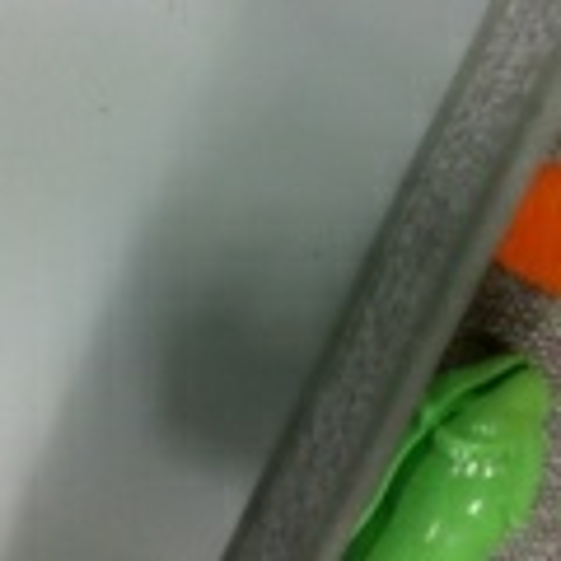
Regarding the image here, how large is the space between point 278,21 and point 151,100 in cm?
4.5

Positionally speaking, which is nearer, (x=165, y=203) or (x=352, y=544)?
(x=352, y=544)

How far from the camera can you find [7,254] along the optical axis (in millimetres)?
228

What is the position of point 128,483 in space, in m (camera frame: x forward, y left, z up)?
(0.244, 0.060, -0.062)

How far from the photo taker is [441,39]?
22.8 centimetres

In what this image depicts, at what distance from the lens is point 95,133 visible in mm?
222

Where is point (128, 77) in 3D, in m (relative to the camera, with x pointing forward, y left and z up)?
(0.217, 0.053, 0.069)

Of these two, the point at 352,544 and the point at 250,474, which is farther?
the point at 250,474

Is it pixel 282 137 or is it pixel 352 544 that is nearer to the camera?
pixel 352 544

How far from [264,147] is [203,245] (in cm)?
3.8

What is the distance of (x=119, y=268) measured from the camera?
23.1 centimetres

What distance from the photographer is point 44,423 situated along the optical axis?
239 millimetres

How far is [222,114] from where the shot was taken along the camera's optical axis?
0.727 ft

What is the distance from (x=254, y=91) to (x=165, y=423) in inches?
4.45

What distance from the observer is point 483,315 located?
5.66 inches

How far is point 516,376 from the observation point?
0.13 meters

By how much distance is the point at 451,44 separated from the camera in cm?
22.9

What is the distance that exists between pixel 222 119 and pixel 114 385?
0.310 ft

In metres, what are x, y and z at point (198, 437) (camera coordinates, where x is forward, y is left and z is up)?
(0.243, 0.036, -0.046)

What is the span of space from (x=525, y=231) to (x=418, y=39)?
130 mm
